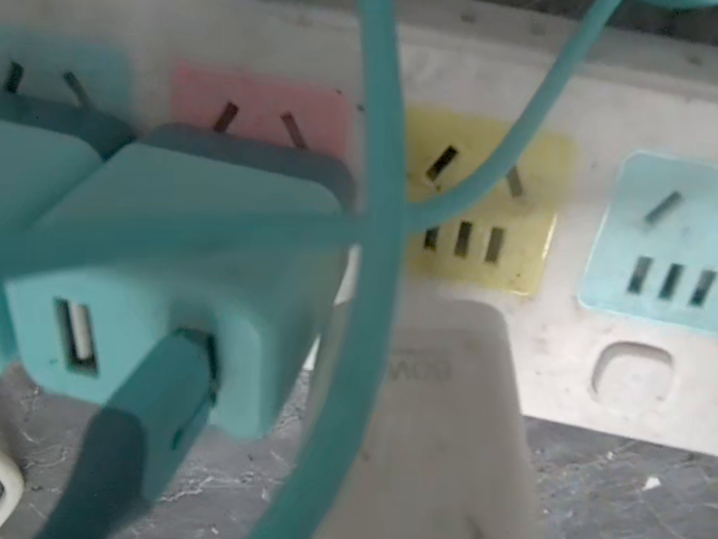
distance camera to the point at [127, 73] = 123mm
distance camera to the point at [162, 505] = 245mm
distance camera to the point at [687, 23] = 124mm
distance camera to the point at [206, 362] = 86mm
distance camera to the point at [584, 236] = 120mm
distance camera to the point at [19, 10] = 121mm
